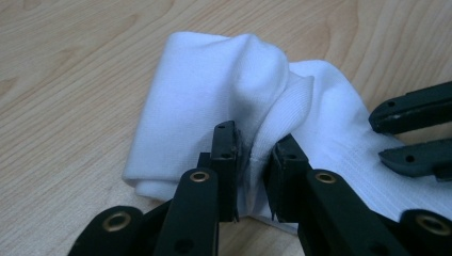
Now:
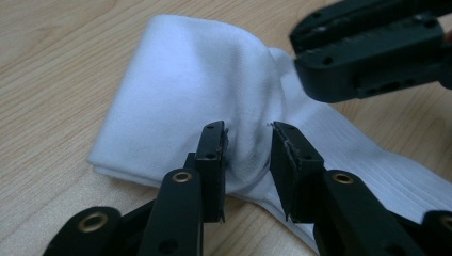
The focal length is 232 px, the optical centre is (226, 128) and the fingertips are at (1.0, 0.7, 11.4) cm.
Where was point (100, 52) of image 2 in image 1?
[121, 72]
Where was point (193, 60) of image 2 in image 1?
[209, 73]
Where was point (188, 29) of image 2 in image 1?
[205, 44]
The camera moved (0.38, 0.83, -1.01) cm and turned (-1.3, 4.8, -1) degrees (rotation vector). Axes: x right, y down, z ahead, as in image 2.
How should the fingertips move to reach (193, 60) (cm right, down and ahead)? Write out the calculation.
Match in image 1: (209, 73)
Lens distortion: small
With the camera's turn undone = (209, 73) rotated by (1.3, -4.8, 1) degrees = (190, 66)
Disparity in y = 66 - 60 = 6 px, too small to triangulate
Estimated depth: about 10.2 cm
Right of the camera = (x - centre x) * depth / focal length = (193 - 226) * 10.2 / 232 = -1.5 cm
Down from the camera = (y - centre y) * depth / focal length = (60 - 128) * 10.2 / 232 = -3.0 cm
From the fingertips = (right, down, depth) - fingertips = (-1.5, -3.0, 10.2) - (1.0, 0.7, 11.4) = (-2.5, -3.7, -1.2) cm
Is that point where the fingertips would close? no
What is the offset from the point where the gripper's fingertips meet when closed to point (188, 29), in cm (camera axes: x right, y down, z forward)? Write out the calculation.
Match in image 1: (205, 44)
Lens distortion: small
With the camera's turn undone = (205, 44) rotated by (1.3, -4.8, 1) degrees = (186, 36)
Disparity in y = 36 - 29 = 7 px, too small to triangulate
Estimated depth: about 10.5 cm
Right of the camera = (x - centre x) * depth / focal length = (188 - 226) * 10.5 / 232 = -1.7 cm
Down from the camera = (y - centre y) * depth / focal length = (29 - 128) * 10.5 / 232 = -4.5 cm
From the fingertips = (right, down, depth) - fingertips = (-1.7, -4.5, 10.5) - (1.0, 0.7, 11.4) = (-2.7, -5.2, -0.9) cm
Is that point where the fingertips would close? no
